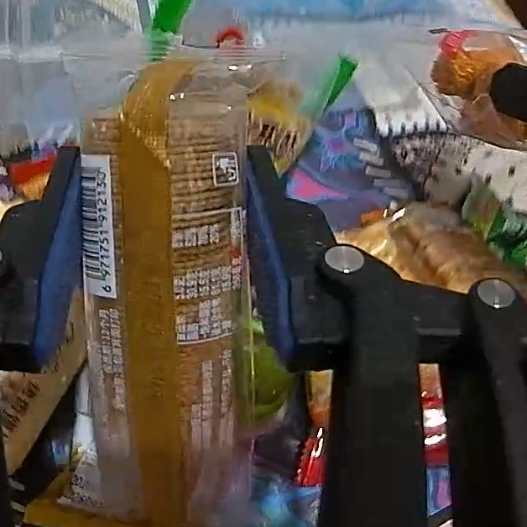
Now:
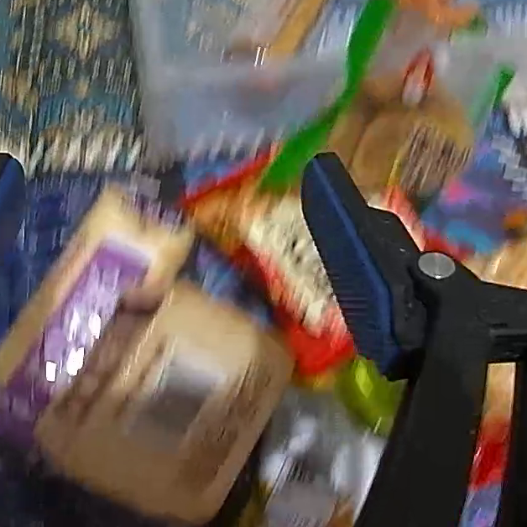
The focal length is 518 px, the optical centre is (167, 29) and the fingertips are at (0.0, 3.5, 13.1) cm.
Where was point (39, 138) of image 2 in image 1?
out of view
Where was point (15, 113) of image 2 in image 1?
out of view
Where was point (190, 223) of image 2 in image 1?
[20, 195]
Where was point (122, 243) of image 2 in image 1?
out of view
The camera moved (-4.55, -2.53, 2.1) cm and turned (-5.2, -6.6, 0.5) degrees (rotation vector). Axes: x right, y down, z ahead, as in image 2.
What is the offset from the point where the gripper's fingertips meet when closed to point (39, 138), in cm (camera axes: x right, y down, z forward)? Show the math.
Match in image 1: out of view, so can't triangulate
Estimated depth ≈ 24.8 cm
Right of the camera ≈ -6.4 cm
Down from the camera ≈ 5.4 cm
Offset = (right, down, depth) - fingertips = (-6.4, 5.4, 24.8) - (0.0, 3.5, 13.1) = (-6.4, 1.9, 11.7) cm
Between the fingers? no
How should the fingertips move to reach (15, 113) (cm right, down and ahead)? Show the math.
Match in image 1: out of view, so can't triangulate
Estimated depth ≈ 26.1 cm
Right of the camera ≈ -8.0 cm
Down from the camera ≈ 4.4 cm
Offset = (right, down, depth) - fingertips = (-8.0, 4.4, 26.1) - (0.0, 3.5, 13.1) = (-8.0, 0.9, 13.0) cm
Between the fingers? no
